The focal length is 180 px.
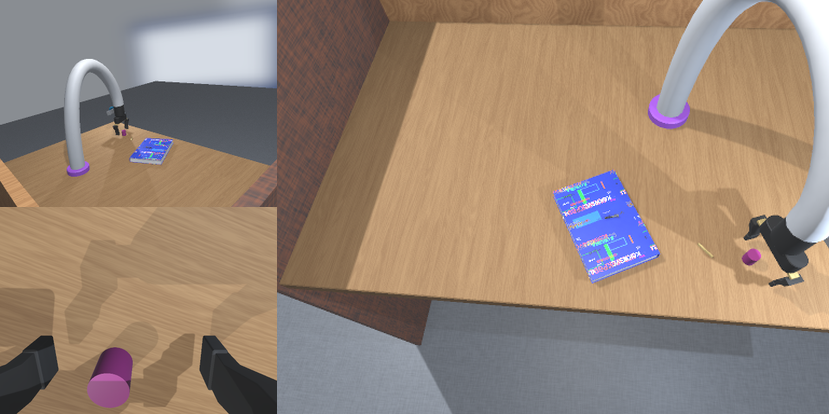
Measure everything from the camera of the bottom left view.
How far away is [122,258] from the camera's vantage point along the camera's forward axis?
0.344 feet

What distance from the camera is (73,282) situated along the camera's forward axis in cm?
11.0

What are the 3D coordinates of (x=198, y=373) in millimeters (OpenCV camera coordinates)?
(41, 44, 127)

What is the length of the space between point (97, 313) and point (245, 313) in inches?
3.60

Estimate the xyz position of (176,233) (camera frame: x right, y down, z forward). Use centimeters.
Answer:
(2.0, -4.2, 10.0)

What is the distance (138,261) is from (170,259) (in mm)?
18

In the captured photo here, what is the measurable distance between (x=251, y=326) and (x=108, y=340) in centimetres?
9.2

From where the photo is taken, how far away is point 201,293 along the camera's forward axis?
0.360ft

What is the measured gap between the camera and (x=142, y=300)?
0.11 m

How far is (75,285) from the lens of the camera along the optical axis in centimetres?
11.1

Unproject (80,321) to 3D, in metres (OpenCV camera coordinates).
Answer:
(-0.037, 0.007, 0.118)

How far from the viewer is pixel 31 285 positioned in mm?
112

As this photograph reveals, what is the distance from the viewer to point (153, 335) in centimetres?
11.9

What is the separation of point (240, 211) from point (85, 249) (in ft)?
0.28

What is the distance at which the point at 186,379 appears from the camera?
0.424 feet

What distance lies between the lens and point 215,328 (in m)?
0.12

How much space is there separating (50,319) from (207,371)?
0.10 m
